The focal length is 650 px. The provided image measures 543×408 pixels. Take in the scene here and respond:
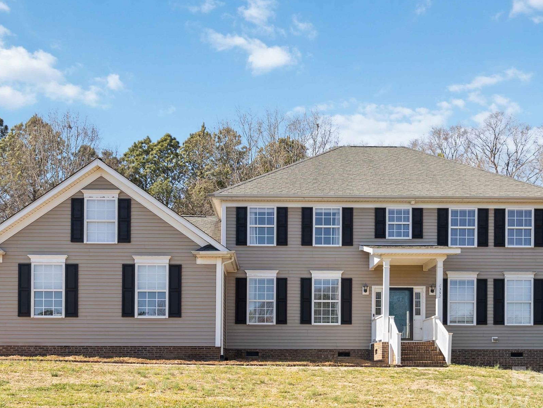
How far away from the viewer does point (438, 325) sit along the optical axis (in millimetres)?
19049

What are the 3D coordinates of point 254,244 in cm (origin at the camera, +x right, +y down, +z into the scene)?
(-55, 132, 2128)

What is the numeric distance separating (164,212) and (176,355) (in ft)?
13.5

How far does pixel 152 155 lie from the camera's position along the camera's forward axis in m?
43.7

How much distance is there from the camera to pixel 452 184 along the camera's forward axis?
2184cm

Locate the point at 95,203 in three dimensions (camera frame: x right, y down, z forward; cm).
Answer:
(-509, -2, 1894)

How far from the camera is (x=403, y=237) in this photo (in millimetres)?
21285

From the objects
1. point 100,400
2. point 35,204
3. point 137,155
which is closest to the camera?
point 100,400

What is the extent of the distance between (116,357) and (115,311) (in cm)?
127

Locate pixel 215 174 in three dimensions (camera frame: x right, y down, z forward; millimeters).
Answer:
(-3354, -1800, 39330)

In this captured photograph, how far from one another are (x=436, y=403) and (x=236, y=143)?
1179 inches

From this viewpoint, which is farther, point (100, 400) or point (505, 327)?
point (505, 327)

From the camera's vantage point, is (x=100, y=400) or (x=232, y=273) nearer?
(x=100, y=400)

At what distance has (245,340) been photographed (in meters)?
21.0

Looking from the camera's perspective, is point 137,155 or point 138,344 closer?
point 138,344

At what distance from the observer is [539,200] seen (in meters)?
21.0

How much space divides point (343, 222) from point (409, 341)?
4.28m

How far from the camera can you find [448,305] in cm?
2116

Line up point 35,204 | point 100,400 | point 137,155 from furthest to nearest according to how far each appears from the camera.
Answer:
point 137,155
point 35,204
point 100,400

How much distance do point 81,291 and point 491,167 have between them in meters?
28.8

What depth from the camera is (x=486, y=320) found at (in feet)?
69.5

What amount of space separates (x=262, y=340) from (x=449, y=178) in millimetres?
8363

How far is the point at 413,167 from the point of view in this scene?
23276 mm
